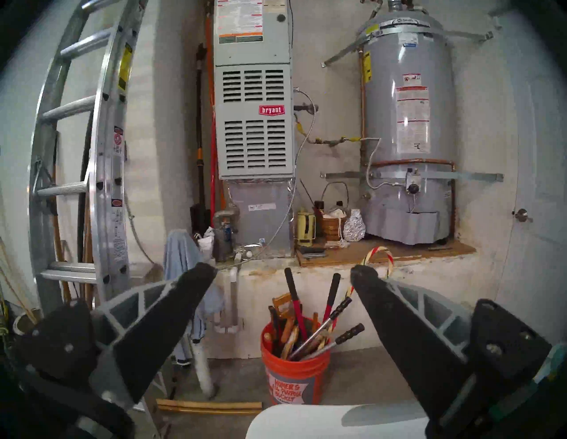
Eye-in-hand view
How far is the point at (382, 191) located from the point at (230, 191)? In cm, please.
90.3 cm
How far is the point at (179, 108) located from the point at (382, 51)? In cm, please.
125.8 cm
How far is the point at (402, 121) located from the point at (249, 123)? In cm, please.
87.2 cm
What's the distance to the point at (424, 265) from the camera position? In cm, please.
113.6 cm
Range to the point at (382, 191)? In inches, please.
50.7 in
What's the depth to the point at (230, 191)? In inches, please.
46.1 in
